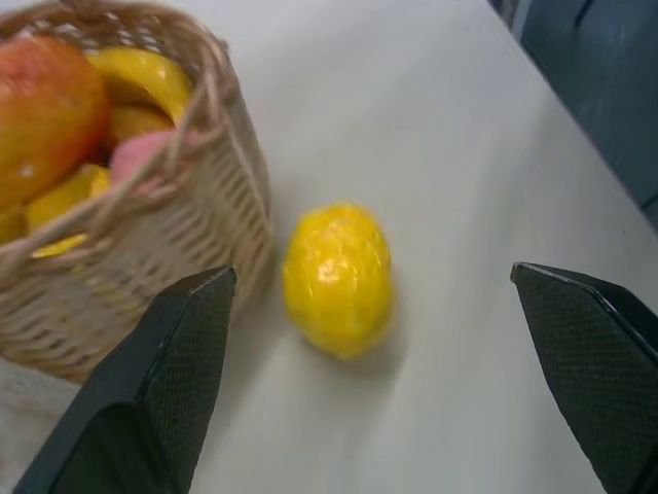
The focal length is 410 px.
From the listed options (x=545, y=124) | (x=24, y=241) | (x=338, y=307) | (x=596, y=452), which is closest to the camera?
(x=596, y=452)

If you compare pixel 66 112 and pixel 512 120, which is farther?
pixel 512 120

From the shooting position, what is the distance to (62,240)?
12.3cm

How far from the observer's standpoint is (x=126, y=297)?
15.2 centimetres

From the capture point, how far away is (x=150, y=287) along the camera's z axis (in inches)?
6.11

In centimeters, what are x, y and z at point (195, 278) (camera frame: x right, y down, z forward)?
(-3.0, 0.7, 9.0)

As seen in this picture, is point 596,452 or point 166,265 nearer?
point 596,452

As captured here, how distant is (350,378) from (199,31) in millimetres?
168

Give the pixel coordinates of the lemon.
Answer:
[338,279]

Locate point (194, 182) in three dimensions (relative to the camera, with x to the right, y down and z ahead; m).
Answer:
(-0.048, -0.023, 0.144)

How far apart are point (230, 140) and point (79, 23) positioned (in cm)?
14.5

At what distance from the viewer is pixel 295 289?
0.593 ft

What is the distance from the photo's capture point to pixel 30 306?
0.133 metres

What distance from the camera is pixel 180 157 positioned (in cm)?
13.7

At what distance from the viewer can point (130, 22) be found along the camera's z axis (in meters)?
0.222

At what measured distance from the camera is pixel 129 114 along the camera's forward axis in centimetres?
21.9

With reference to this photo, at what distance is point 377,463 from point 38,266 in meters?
0.142

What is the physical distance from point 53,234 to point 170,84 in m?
0.117
